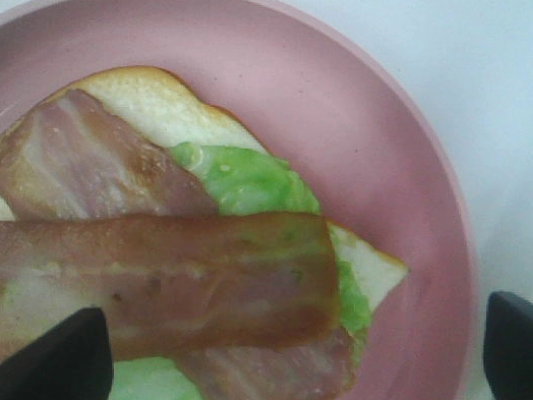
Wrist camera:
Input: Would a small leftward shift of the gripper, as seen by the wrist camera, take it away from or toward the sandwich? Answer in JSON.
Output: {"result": "toward"}
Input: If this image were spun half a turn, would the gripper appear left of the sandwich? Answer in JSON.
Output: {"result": "yes"}
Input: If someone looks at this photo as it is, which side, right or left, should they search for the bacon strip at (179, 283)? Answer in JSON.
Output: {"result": "left"}
